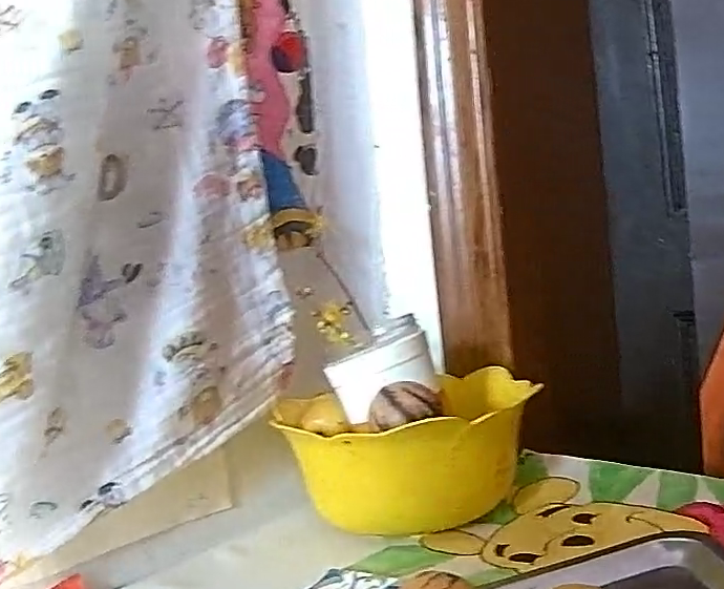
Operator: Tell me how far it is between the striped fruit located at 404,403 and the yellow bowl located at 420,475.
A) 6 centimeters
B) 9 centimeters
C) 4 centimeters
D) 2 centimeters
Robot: A)
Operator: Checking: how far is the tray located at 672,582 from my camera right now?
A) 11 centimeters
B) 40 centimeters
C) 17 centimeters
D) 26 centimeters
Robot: B)
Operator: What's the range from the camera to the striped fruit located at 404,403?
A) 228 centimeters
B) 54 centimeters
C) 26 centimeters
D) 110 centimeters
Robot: B)
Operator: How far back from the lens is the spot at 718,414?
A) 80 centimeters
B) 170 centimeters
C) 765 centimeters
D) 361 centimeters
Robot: A)
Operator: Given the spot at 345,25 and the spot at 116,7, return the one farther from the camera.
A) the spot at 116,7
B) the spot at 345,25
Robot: B)
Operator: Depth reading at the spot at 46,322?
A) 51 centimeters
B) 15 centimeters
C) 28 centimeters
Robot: A)
